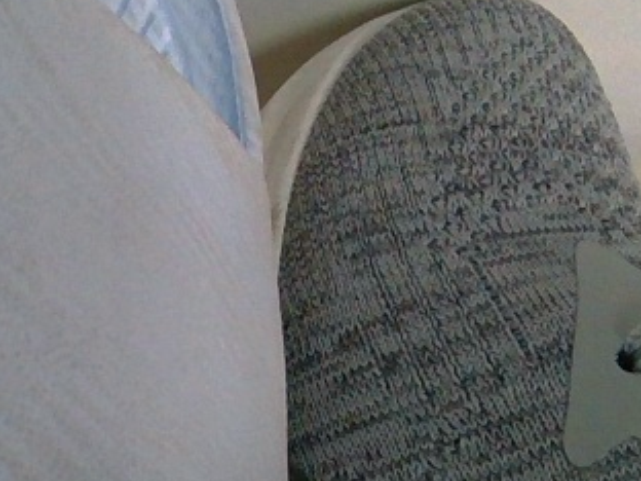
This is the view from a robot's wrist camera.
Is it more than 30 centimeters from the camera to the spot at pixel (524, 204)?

no

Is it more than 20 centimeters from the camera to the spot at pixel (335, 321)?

no

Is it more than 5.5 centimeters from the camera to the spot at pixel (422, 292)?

yes

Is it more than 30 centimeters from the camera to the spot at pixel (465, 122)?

no

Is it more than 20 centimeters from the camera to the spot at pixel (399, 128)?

no

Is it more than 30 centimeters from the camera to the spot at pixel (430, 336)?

no

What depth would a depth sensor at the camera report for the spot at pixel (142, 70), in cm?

It's about 7.5 centimeters away.

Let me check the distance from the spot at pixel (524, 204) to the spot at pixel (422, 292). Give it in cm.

About 2.5 centimeters.

